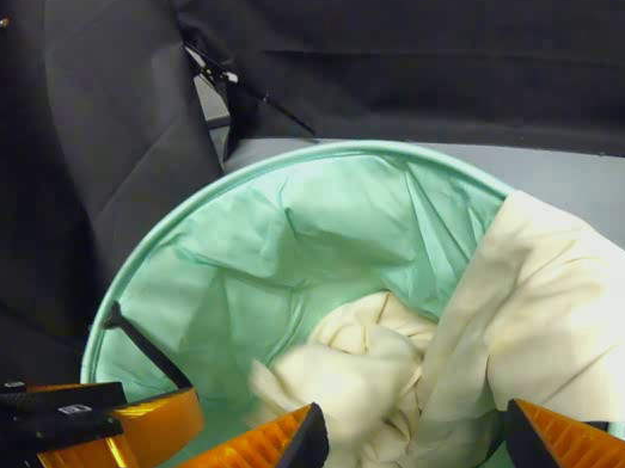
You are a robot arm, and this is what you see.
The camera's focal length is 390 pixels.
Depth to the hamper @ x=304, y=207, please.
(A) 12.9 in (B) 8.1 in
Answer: (A) 12.9 in
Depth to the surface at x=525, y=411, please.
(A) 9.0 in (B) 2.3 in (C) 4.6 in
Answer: (C) 4.6 in
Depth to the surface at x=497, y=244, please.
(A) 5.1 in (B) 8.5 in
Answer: (B) 8.5 in
